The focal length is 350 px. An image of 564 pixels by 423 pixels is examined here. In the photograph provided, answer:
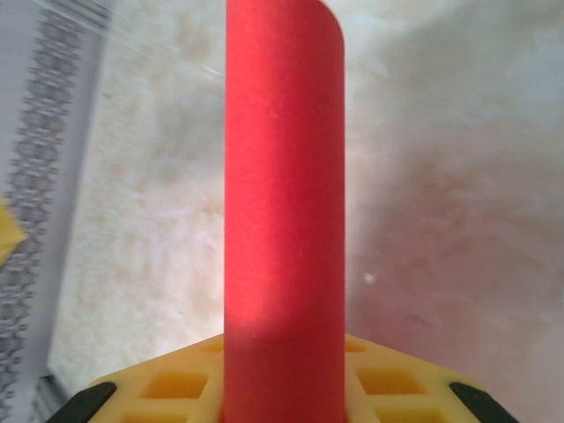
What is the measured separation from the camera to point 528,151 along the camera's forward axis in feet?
0.50

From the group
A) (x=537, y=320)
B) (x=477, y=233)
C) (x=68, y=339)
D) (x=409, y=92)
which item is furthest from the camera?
(x=68, y=339)

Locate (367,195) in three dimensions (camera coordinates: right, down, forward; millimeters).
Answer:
(50, -12, 206)

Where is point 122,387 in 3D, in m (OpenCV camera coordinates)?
(-0.029, 0.031, 0.062)

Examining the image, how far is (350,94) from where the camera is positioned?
0.23m

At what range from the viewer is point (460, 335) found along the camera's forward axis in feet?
0.52

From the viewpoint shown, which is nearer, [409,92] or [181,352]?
[181,352]

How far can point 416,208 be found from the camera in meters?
0.18

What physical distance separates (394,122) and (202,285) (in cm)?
21.1

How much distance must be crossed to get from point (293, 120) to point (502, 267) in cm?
14.3

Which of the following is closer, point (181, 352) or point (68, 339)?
point (181, 352)

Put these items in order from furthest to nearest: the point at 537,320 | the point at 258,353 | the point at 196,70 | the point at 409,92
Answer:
the point at 196,70, the point at 409,92, the point at 537,320, the point at 258,353

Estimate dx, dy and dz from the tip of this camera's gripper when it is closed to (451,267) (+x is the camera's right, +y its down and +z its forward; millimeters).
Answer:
(81, -10, 74)

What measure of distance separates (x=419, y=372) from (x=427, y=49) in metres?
0.19

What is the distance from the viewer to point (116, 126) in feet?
1.78

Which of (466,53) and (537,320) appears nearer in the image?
(537,320)

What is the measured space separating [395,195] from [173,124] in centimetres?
29.9

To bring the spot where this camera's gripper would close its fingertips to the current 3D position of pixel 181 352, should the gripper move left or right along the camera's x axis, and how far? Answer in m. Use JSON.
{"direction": "left", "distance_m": 0.023}

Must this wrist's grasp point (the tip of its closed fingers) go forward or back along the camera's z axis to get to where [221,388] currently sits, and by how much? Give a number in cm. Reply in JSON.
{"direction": "back", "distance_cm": 3.1}

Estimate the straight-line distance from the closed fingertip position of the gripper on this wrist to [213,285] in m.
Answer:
0.21

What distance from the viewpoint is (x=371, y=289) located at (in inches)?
7.66

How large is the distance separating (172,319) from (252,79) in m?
0.32

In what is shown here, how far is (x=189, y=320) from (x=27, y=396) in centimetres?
52.0

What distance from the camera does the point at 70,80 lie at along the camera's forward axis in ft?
2.18

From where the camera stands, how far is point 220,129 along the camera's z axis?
0.33 meters

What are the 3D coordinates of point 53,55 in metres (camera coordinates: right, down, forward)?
(-0.435, -0.303, 0.651)

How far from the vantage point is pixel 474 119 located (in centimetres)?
17.1
